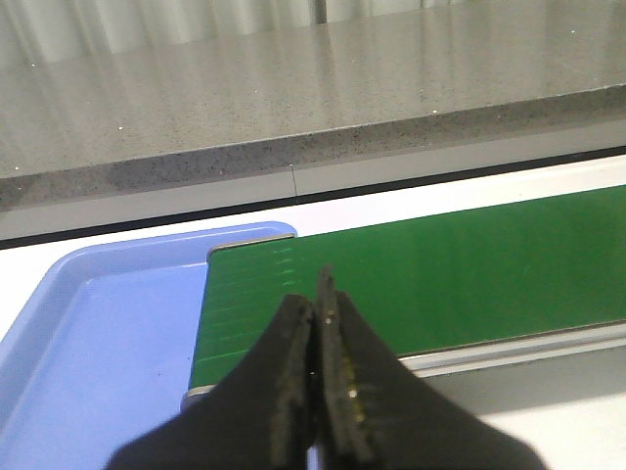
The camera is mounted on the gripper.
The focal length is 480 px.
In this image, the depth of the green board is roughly 35.7 cm.
